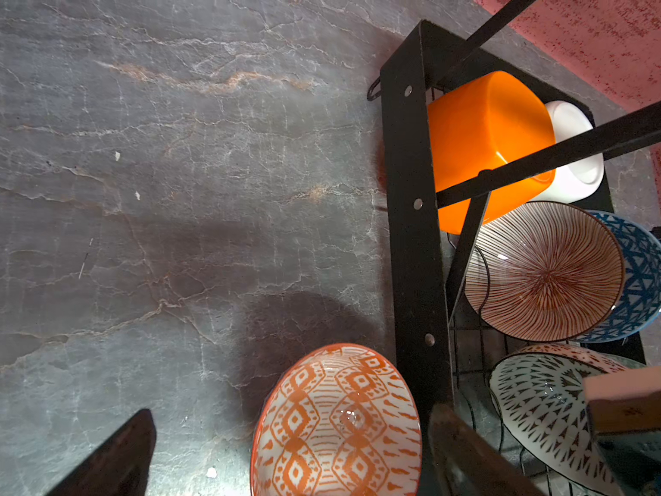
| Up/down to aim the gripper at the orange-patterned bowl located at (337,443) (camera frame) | Down |
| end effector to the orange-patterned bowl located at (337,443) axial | 7 cm |
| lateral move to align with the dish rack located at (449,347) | Right by 10 cm |
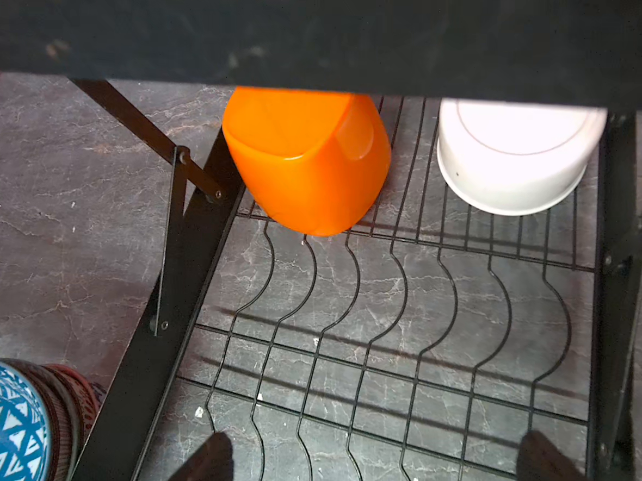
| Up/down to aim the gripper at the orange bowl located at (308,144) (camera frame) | Up |
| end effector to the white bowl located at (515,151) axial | 16 cm |
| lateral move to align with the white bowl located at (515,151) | Right by 9 cm |
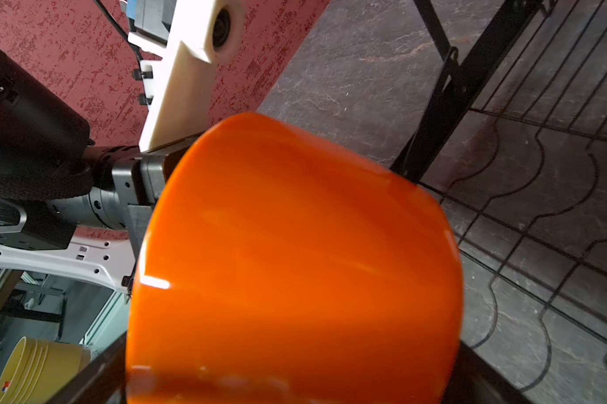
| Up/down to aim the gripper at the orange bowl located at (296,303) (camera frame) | Up |
